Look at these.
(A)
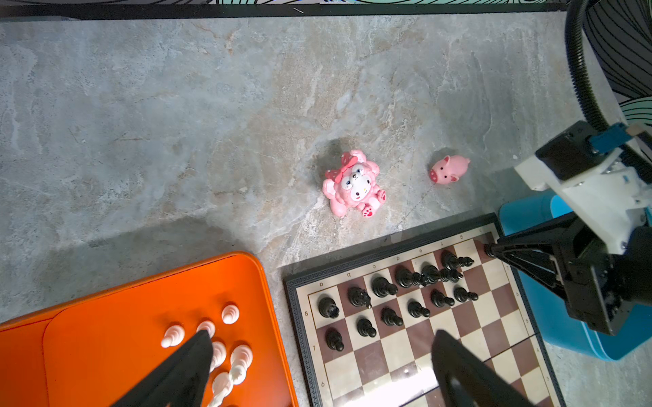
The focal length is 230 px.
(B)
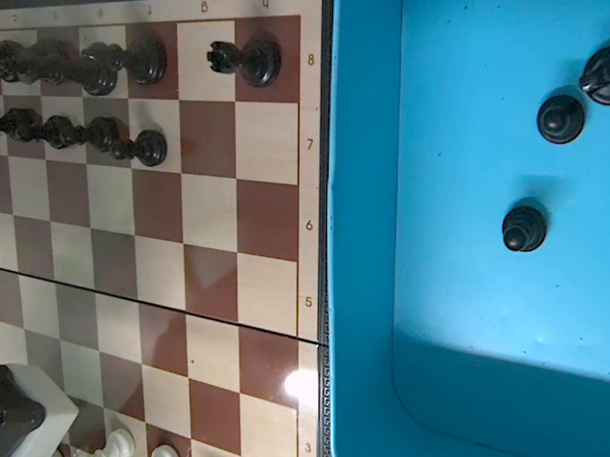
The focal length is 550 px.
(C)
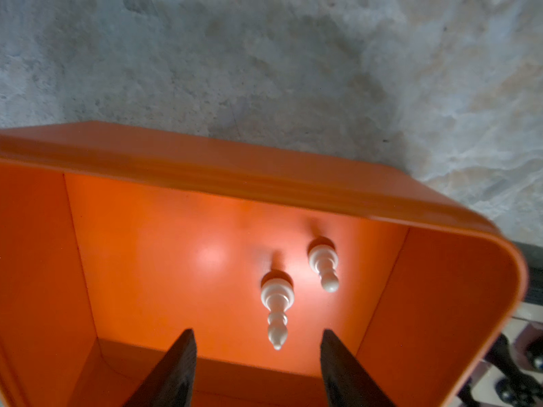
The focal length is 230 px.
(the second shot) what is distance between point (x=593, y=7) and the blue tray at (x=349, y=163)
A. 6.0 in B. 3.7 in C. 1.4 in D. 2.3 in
B
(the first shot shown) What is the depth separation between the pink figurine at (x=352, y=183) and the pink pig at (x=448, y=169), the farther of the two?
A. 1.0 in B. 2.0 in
B
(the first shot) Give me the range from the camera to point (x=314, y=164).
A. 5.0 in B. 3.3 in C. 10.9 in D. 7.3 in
C
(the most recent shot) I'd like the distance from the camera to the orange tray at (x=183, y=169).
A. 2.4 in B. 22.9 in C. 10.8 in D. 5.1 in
A
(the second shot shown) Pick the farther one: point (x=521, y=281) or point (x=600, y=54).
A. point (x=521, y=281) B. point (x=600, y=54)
A
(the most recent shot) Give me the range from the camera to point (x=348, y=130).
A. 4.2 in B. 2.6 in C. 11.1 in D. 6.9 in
A
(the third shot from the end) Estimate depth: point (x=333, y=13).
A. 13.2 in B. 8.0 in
A
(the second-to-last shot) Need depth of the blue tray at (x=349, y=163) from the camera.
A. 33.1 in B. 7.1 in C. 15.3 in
B
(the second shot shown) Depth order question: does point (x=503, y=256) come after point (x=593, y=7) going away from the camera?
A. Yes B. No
A
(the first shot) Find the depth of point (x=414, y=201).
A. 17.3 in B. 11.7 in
B
